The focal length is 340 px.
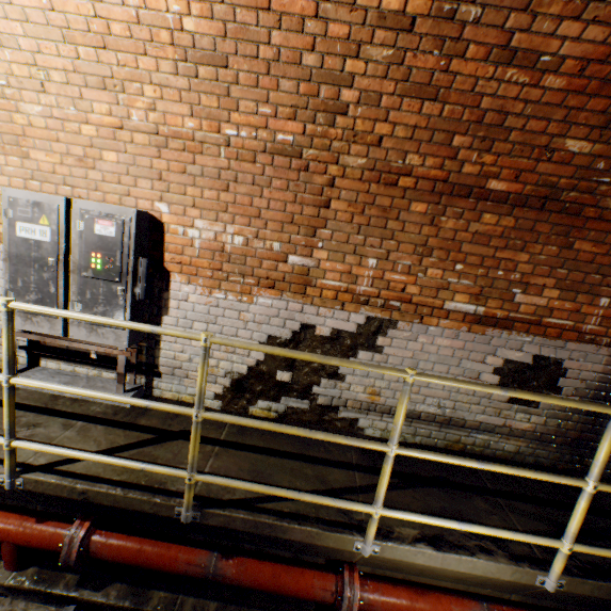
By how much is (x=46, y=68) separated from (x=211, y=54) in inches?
55.1

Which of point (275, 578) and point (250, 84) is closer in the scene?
point (275, 578)

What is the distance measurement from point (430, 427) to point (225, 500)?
226 centimetres

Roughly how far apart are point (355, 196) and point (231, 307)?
62.5 inches

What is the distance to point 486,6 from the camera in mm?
2161

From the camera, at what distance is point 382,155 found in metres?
2.90

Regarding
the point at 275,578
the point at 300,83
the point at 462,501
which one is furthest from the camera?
the point at 462,501

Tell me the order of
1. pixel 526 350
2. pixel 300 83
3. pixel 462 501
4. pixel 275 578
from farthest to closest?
pixel 526 350 > pixel 462 501 > pixel 300 83 > pixel 275 578

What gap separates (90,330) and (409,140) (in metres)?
3.32

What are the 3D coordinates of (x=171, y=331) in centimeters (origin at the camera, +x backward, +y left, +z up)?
(-204, 82, -16)

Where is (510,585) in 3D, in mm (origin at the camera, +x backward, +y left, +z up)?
(-2424, -1464, -2014)

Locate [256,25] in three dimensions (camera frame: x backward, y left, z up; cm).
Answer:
(-238, 34, 191)

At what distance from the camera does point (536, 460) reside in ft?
12.0

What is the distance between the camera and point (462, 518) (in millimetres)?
2651

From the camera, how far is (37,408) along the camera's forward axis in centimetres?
305

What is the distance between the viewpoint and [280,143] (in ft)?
9.56

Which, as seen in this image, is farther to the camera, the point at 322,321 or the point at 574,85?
the point at 322,321

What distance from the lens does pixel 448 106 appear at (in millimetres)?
2622

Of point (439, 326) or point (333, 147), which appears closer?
point (333, 147)

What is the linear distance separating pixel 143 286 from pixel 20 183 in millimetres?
1543

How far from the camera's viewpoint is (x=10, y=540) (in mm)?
2370

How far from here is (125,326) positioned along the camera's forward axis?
204 centimetres

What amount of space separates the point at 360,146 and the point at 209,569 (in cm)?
345
